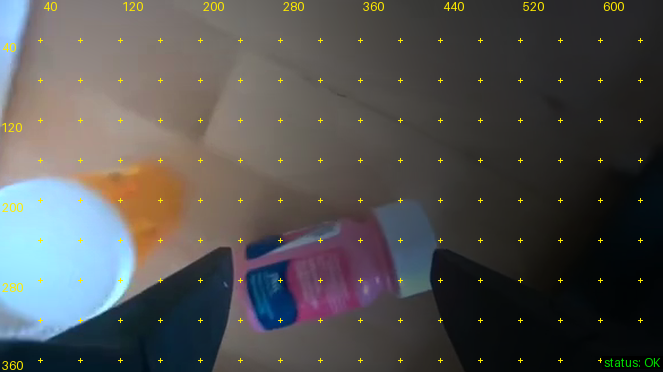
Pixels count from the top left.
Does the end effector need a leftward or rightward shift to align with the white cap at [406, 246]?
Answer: right
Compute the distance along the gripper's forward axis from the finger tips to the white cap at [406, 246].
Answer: 0.021 metres
